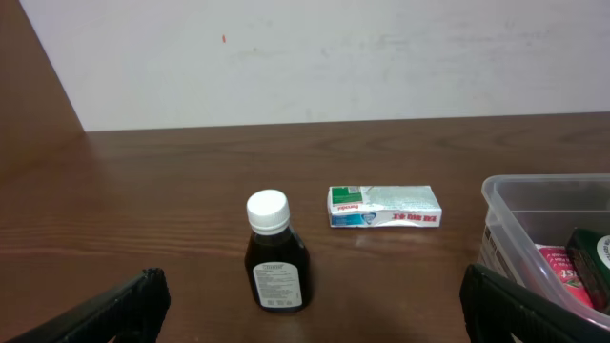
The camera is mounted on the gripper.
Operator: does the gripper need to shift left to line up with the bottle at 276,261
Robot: yes
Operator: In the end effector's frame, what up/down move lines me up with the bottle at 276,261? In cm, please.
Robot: 9.1 cm down
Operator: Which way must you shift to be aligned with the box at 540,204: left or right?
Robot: right
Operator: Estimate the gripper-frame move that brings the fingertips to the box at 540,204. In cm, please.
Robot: 19.6 cm right / 6.5 cm down / 14.8 cm forward
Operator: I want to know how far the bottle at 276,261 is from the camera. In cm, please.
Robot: 23.3 cm
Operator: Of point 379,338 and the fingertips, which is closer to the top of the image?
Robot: the fingertips
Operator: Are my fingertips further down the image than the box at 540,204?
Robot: yes
